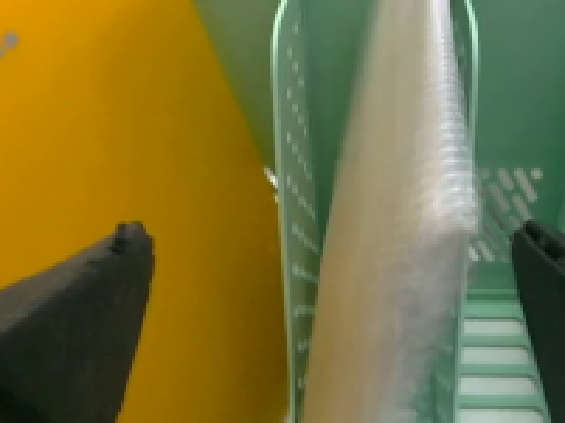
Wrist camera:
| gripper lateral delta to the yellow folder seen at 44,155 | 10.2 cm left |
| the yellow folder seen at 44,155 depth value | 21.0 cm |
